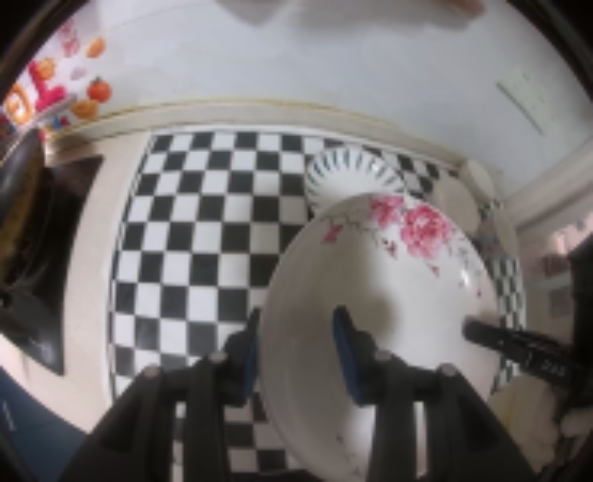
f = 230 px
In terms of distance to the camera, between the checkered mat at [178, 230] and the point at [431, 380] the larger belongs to the checkered mat at [178, 230].
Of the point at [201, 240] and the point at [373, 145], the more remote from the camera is the point at [373, 145].
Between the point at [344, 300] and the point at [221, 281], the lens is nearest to the point at [344, 300].
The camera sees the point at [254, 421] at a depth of 8.0 inches.
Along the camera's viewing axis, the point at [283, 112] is 12.0 inches out.
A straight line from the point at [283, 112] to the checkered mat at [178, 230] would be 9.3 inches long.
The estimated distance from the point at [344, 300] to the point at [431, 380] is 3.5 inches.
